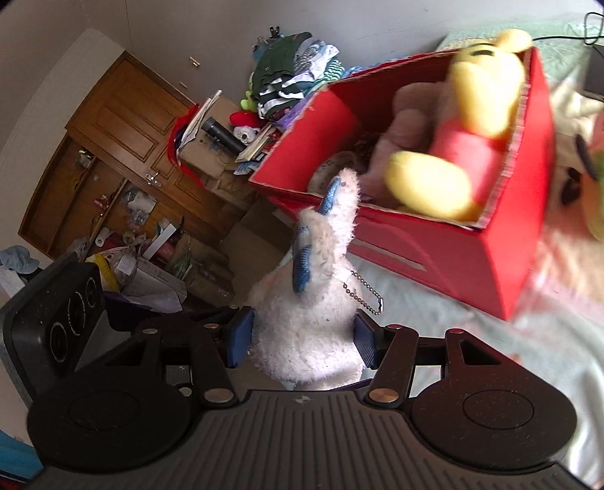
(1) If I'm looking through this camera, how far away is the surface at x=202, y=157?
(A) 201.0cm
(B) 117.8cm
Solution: B
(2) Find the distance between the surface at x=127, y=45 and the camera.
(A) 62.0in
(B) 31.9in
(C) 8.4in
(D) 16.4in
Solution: A
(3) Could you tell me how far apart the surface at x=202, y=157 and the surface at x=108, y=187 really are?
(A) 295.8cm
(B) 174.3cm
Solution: B
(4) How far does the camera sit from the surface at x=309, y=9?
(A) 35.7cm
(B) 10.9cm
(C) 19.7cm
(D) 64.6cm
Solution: D
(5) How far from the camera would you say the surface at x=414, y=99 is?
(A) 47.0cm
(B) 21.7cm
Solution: B
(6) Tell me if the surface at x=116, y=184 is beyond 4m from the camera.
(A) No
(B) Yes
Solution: A
